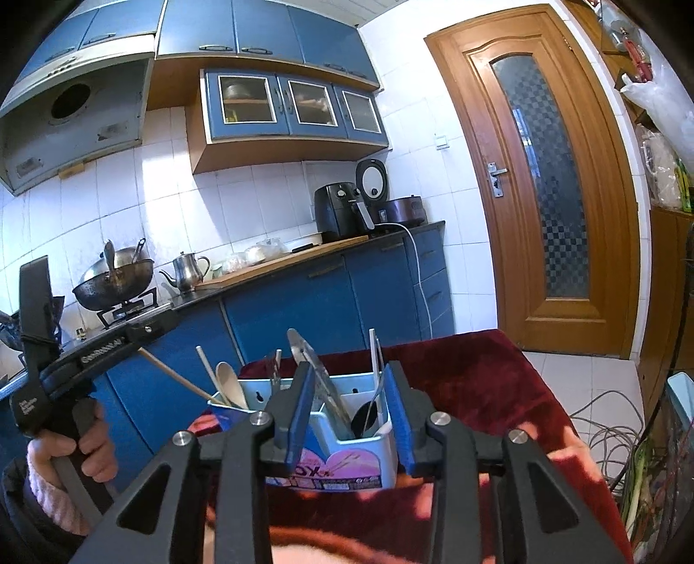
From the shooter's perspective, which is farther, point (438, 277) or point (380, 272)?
point (438, 277)

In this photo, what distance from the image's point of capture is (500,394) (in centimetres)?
30.4

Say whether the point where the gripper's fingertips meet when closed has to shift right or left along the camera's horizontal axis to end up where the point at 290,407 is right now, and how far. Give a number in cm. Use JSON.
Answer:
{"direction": "left", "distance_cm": 2.1}

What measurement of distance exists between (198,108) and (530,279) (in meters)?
1.752

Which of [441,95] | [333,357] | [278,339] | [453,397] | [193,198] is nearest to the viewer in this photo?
[453,397]

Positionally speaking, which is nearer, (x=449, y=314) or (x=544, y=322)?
(x=544, y=322)

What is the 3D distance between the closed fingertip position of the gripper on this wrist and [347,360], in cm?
41.1

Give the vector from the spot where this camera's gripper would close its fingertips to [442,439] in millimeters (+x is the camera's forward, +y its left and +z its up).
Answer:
(-59, -28, -6)

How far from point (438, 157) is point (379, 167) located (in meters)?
0.369

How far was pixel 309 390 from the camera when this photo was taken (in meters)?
0.103

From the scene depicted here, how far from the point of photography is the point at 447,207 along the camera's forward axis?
1371 mm

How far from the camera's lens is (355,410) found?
26.4 centimetres

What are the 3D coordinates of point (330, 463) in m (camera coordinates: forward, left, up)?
(0.219, 0.016, -0.155)

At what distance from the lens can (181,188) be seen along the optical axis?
0.960 m

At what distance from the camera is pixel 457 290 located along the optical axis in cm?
150.9

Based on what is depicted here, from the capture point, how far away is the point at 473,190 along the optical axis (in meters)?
1.223

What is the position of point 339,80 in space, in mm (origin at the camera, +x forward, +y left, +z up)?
(1109, 45, 1238)

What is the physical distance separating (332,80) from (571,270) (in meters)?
1.615

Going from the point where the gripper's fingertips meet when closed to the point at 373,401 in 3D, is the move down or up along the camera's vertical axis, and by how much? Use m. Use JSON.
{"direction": "down", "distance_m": 0.063}

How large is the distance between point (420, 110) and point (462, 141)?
0.323 m

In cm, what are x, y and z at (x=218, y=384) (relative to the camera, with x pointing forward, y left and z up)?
(27.3, 15.1, -9.7)

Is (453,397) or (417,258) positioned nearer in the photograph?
(453,397)

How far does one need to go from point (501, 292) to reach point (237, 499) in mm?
1512

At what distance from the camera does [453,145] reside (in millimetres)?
1185

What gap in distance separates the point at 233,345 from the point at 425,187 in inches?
52.15

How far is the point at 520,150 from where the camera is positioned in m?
0.935

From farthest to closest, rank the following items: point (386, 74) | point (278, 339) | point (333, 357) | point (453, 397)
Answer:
point (386, 74), point (278, 339), point (333, 357), point (453, 397)
